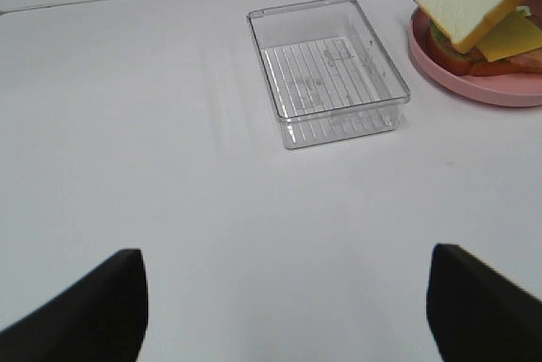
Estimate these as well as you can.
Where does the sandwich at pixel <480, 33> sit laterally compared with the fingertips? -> With respect to the gripper tips, the lateral displacement of the sandwich at pixel <480, 33> is 20.6 cm to the right.
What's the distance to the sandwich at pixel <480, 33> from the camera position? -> The distance between the lens and the sandwich at pixel <480, 33> is 48.5 cm.
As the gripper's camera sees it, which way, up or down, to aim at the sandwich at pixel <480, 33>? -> For pointing at the sandwich at pixel <480, 33>, the required shift in the wrist image is up.
